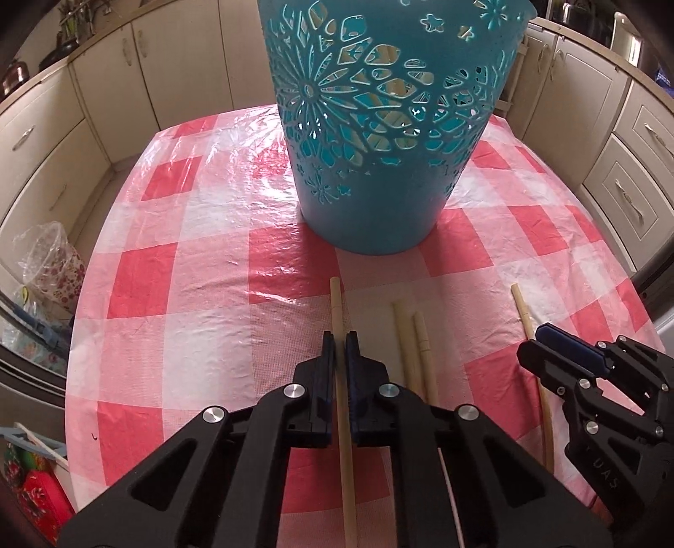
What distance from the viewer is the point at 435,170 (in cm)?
10.4

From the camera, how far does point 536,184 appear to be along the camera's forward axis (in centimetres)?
22.1

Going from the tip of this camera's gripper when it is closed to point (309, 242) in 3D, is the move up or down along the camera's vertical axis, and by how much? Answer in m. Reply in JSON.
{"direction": "up", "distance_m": 0.055}

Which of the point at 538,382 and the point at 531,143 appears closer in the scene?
the point at 538,382

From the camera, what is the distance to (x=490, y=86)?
0.07 metres

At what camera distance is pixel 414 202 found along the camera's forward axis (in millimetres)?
122

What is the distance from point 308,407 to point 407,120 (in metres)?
0.10

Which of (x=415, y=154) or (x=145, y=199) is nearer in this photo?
(x=415, y=154)

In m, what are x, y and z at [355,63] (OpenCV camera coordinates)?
(0.006, -0.067, 0.063)

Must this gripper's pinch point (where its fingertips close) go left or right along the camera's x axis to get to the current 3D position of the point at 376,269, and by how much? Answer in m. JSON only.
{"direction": "right", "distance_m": 0.025}

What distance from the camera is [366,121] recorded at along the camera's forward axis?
8.2 centimetres

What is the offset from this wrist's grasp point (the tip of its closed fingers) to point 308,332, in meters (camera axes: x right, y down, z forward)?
(-0.014, -0.004, 0.003)

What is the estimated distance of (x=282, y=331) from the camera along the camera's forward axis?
133 mm

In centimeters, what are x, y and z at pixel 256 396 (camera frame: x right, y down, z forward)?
(-3.9, 6.0, 11.4)

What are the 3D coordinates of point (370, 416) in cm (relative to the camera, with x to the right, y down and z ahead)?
(1.1, 4.4, 7.1)

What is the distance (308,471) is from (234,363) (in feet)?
0.22

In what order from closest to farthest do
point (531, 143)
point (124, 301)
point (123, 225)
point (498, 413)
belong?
1. point (498, 413)
2. point (124, 301)
3. point (123, 225)
4. point (531, 143)

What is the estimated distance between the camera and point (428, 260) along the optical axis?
16.2 centimetres

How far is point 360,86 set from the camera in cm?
7.0

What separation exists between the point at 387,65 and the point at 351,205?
0.07 metres

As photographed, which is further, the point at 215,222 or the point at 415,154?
the point at 215,222

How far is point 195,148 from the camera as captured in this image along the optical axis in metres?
0.23

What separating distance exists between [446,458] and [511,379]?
0.09m

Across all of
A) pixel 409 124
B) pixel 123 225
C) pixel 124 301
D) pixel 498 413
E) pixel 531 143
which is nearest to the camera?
pixel 409 124

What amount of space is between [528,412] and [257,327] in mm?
168

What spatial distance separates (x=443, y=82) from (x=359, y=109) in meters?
0.03

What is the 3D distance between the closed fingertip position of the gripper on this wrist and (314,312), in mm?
20
